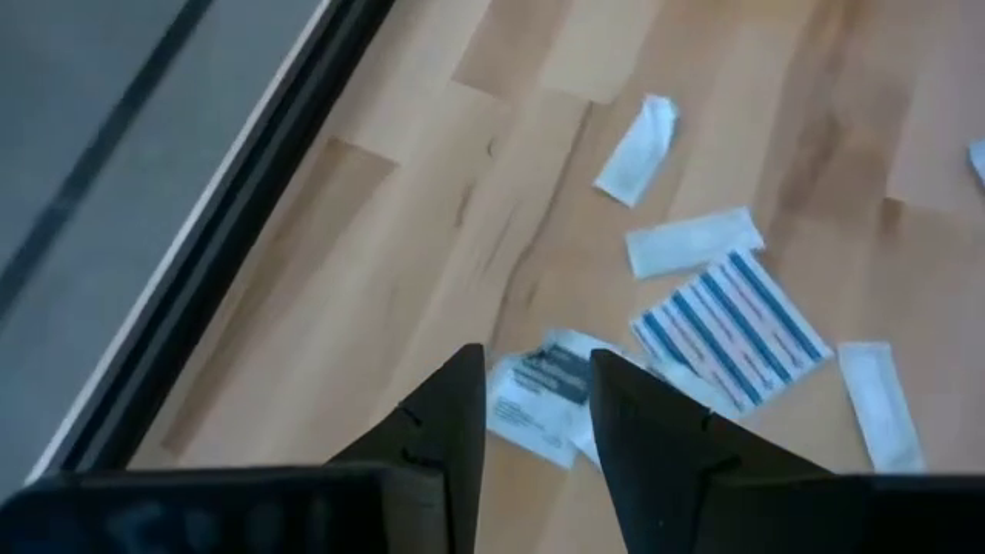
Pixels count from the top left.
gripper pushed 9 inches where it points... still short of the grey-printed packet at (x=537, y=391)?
no
